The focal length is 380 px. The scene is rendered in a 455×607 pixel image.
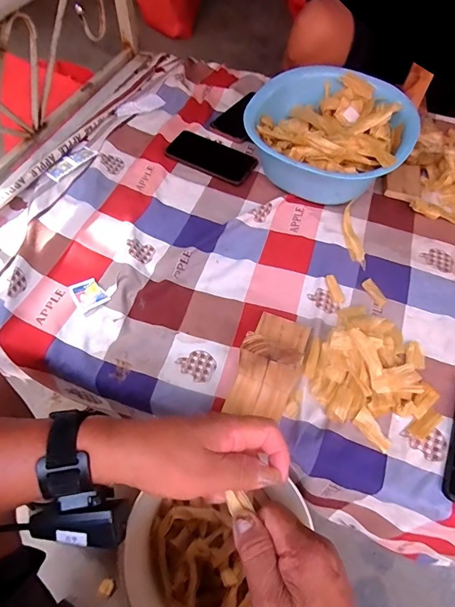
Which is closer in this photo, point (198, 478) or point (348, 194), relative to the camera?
point (198, 478)

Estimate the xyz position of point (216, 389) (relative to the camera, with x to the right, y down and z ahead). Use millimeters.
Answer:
(-14, 108, 478)

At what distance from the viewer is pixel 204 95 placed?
80.1 cm

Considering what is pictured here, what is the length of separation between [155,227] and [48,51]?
1.293 ft

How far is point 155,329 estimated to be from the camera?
518mm

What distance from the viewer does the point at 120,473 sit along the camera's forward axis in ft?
0.910

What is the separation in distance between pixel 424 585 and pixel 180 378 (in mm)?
600

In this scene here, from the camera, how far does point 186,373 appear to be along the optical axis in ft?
1.602

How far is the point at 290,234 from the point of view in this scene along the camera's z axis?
0.617 metres

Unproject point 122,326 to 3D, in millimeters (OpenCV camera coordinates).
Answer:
(-145, 31, 519)

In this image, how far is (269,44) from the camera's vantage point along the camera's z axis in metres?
1.582

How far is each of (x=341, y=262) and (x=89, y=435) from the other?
442 mm

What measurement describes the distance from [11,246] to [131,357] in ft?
0.925

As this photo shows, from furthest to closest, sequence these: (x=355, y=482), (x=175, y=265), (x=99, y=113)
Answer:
1. (x=99, y=113)
2. (x=175, y=265)
3. (x=355, y=482)

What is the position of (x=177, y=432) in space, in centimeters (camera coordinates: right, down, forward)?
(-3.7, 9.7, 28.3)

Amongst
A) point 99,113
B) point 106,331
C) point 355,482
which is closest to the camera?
point 355,482

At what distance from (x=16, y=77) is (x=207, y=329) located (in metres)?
1.057

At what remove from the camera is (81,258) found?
58.5 centimetres

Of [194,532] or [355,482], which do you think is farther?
[194,532]

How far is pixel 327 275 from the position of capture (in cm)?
55.9

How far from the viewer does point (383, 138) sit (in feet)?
1.990

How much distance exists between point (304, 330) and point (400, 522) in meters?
0.275
